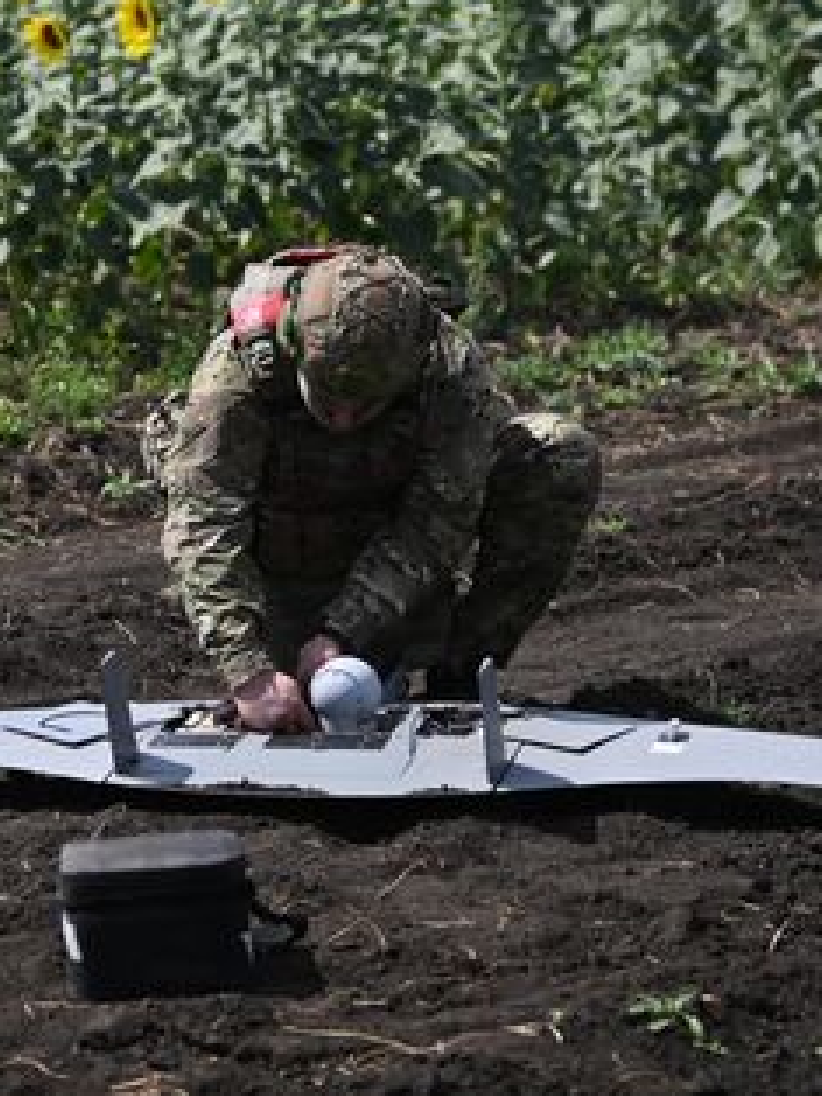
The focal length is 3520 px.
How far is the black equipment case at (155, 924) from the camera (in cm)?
590.2
